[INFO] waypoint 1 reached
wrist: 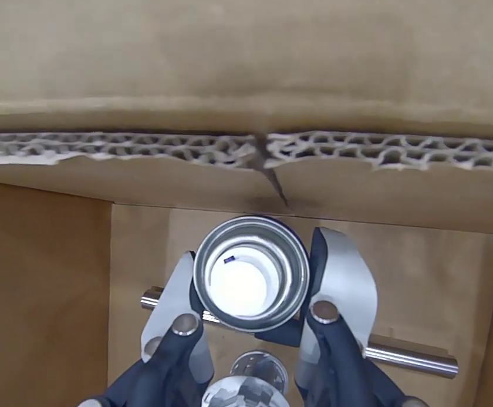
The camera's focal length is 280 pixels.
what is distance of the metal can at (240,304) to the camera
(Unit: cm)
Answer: 9 cm
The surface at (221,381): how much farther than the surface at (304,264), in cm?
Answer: 6 cm
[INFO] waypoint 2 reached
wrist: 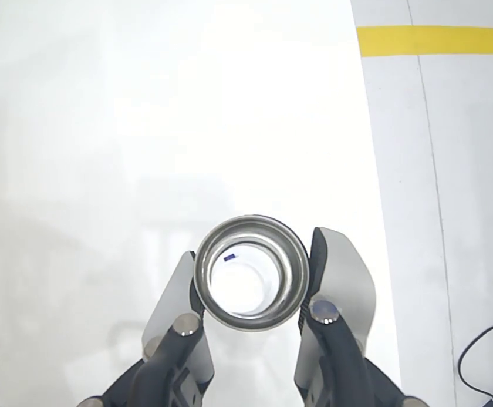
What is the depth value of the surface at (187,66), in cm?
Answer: 23 cm
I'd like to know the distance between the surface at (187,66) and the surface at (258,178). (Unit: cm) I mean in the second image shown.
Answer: 10 cm
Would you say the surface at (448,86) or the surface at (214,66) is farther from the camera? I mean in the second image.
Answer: The surface at (448,86)
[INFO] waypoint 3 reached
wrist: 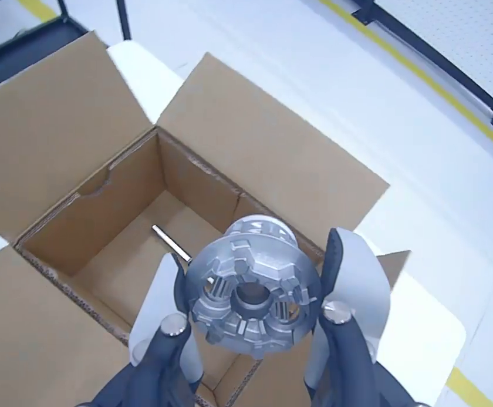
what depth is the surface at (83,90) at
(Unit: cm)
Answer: 34 cm
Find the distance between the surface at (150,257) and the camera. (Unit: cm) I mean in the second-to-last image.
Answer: 21 cm
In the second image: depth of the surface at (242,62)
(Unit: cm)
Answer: 23 cm
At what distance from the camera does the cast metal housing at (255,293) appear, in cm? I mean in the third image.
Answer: 12 cm
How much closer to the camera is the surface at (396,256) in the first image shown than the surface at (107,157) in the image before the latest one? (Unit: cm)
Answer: 3 cm
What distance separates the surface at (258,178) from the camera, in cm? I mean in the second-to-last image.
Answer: 22 cm
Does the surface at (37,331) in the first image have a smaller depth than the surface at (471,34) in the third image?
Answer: Yes
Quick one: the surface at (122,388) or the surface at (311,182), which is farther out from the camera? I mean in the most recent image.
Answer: The surface at (311,182)
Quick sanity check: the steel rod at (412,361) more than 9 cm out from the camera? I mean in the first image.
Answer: Yes
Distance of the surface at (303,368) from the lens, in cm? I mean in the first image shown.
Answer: 8 cm
